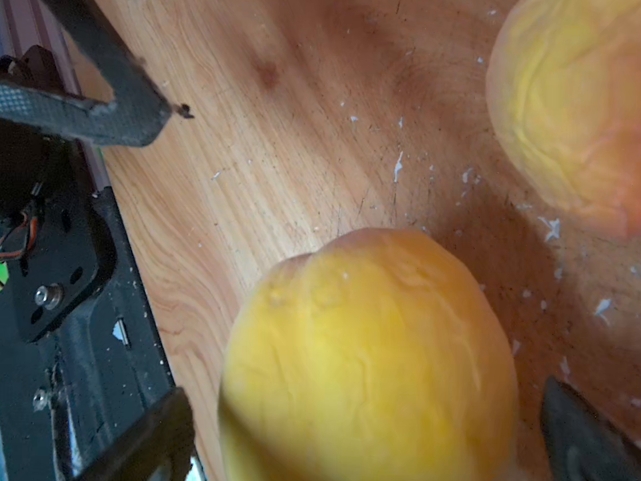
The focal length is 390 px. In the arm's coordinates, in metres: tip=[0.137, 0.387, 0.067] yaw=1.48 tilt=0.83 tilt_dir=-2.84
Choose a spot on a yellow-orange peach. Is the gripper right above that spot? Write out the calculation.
Yellow-orange peach: pixel (365, 374)
Spot straight below the gripper: (370, 407)
Gap right in the image ~ 0.007 m
Gap up in the image ~ 0.010 m
Image right, in the arm's axes = (cos(yaw), sin(yaw)) = (cos(1.48), sin(1.48)) = (0.091, 0.996)
Image up, in the arm's axes = (-sin(yaw), cos(yaw)) = (-0.996, 0.091)
Move = gap right * image right + gap up * image up = 0.007 * (0.091, 0.996) + 0.010 * (-0.996, 0.091) = (-0.009, 0.008) m
Goal = tip + move = (0.137, 0.387) + (-0.009, 0.008) = (0.128, 0.395) m
Length of the move = sqrt((-0.009)**2 + 0.008**2) = 0.012 m
Lined up (within 0.02 m)? 0.012 < 0.02, so yes
